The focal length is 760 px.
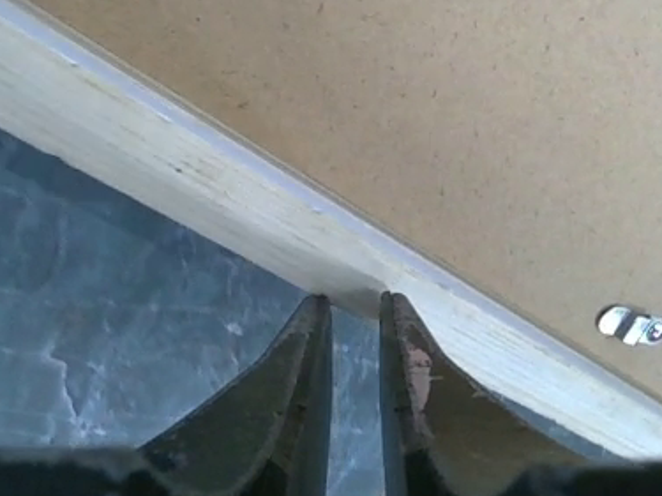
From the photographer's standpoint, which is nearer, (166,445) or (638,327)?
(166,445)

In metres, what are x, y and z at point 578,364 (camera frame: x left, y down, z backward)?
(-0.058, 0.027, -0.178)

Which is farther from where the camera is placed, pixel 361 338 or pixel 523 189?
pixel 361 338

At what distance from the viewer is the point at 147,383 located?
17.4 centimetres

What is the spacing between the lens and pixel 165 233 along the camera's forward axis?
155 mm

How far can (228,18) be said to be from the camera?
127mm

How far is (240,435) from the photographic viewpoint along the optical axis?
0.083 m

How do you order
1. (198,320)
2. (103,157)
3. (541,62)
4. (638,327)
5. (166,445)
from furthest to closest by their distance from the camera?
(638,327), (198,320), (541,62), (103,157), (166,445)

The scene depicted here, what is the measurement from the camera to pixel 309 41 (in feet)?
0.432

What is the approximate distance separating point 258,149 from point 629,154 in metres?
0.081

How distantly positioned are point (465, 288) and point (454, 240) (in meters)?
0.011

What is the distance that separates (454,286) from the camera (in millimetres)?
157

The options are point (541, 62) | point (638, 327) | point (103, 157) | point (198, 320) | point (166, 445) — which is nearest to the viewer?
point (166, 445)

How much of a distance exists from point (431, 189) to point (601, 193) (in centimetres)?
4.0

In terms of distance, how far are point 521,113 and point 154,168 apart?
0.072 metres

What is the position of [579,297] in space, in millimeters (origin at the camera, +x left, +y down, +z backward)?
(-60, 12, -180)

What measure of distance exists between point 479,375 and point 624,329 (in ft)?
0.150

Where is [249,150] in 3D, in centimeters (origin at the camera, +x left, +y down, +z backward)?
(1.4, -1.7, -13.5)

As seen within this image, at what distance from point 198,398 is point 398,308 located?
0.225 ft

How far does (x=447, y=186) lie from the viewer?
0.508ft

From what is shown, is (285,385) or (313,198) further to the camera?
(313,198)

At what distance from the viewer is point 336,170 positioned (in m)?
0.147

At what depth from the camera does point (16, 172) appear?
0.463ft
